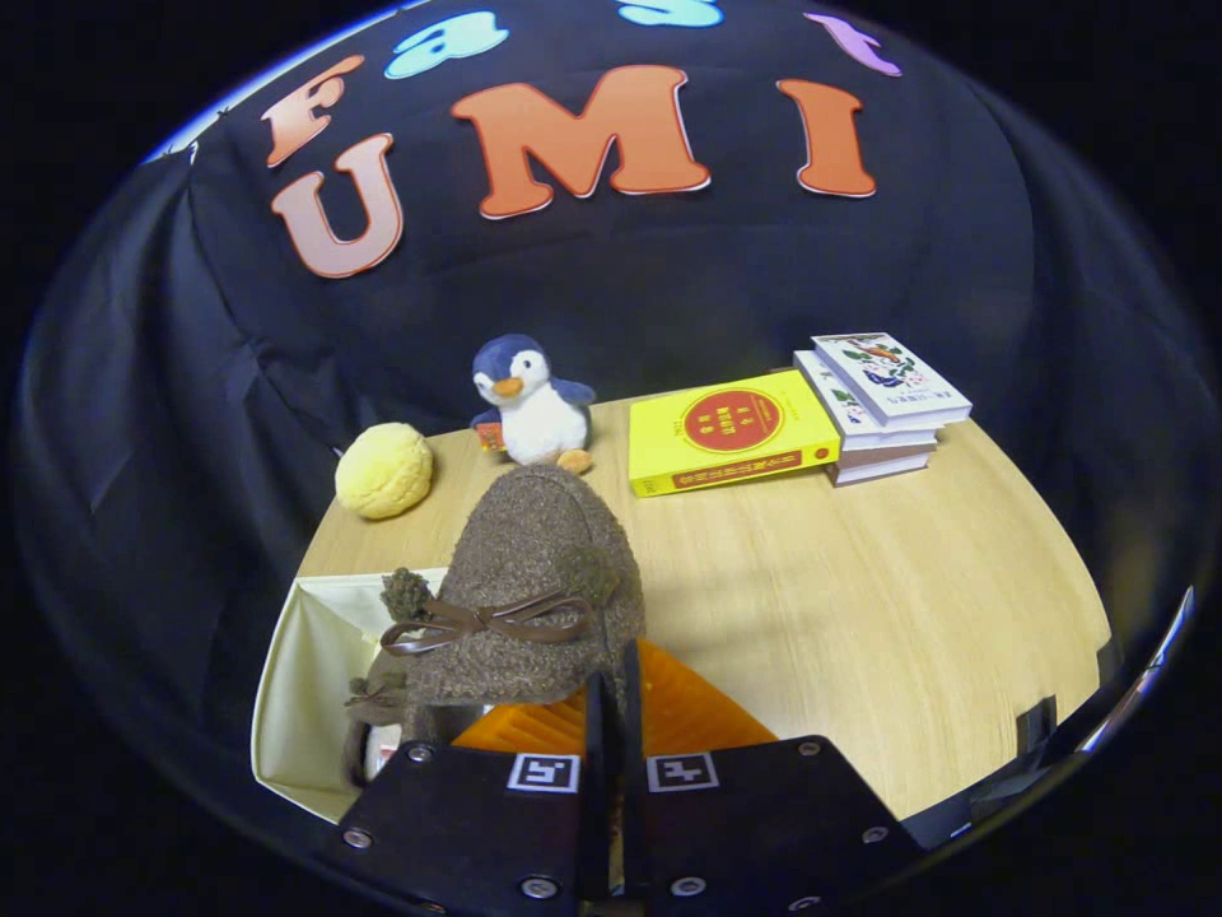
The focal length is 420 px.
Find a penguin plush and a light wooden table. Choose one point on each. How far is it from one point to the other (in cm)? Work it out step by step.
Penguin plush: at (532, 404), depth ≈ 52.2 cm
Light wooden table: at (808, 586), depth ≈ 38.2 cm
Offset across the image ≈ 38.4 cm
Depth offset = 52.2 - 38.2 = 14.0 cm
Distance = sqrt(offset across the image^2 + depth offset^2) = sqrt(38.4^2 + 14.0^2) = 40.9 cm
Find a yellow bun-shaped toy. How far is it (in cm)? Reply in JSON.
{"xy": [385, 470], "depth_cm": 52.1}
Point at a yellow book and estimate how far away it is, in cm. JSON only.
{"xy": [731, 436], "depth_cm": 49.9}
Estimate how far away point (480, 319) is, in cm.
67.0
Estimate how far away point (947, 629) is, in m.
0.295
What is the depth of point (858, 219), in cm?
47.8
